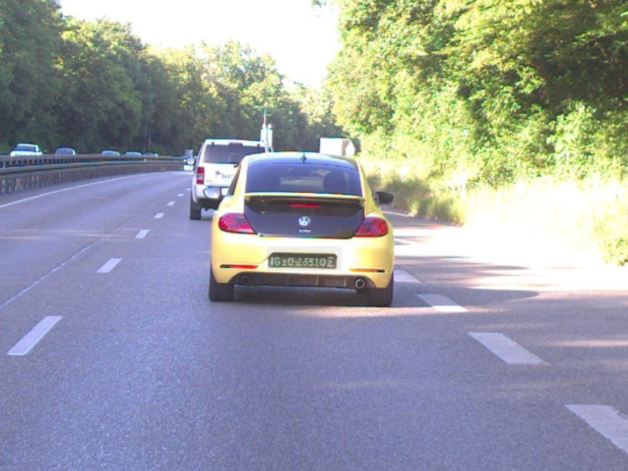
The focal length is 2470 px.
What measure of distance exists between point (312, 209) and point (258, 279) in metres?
0.80

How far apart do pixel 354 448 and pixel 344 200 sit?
10325 mm

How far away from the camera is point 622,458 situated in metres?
12.4

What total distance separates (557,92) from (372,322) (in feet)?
192

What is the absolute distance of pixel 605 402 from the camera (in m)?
14.9

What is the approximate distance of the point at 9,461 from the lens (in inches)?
461

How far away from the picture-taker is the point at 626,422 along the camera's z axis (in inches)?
548

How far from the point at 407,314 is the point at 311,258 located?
100 centimetres

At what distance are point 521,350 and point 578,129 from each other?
47.4 metres

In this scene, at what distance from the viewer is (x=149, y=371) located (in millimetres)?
16338

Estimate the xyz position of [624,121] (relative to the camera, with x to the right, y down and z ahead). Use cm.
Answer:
(783, -285, 6232)

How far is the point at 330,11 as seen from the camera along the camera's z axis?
248 ft

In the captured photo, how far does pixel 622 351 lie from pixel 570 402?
13.3 feet

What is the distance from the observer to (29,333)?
18.8m

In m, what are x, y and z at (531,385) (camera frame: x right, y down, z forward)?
(1.40, 0.96, 15.96)

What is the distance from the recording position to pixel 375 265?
22397 mm

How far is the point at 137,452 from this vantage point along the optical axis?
12.1 metres

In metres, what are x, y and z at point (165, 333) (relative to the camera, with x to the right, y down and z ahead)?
(-1.16, 0.76, 19.34)
